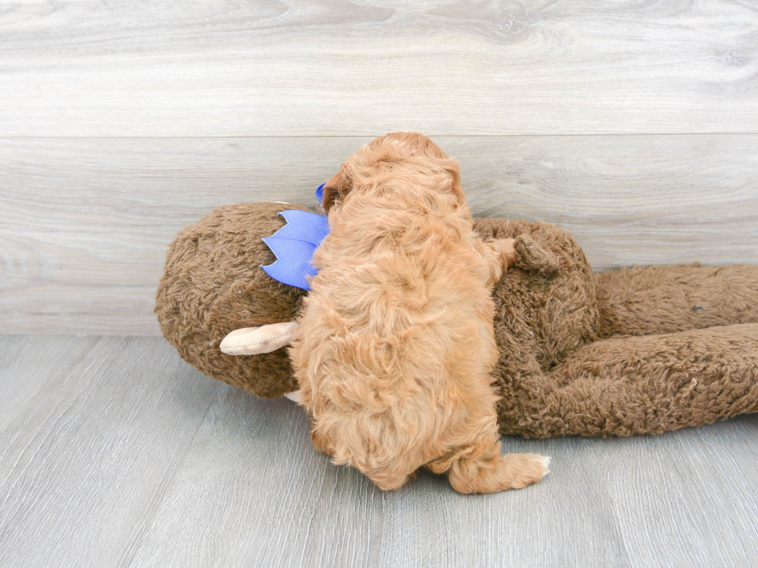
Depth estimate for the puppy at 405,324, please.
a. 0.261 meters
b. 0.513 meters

b. 0.513 meters

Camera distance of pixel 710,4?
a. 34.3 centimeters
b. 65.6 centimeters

b. 65.6 centimeters

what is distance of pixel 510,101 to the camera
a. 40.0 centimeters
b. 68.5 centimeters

b. 68.5 centimeters

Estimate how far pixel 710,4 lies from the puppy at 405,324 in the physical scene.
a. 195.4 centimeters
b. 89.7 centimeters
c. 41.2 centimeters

c. 41.2 centimeters

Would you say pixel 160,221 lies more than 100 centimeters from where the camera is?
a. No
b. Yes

a. No

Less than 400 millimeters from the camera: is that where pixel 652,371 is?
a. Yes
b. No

b. No

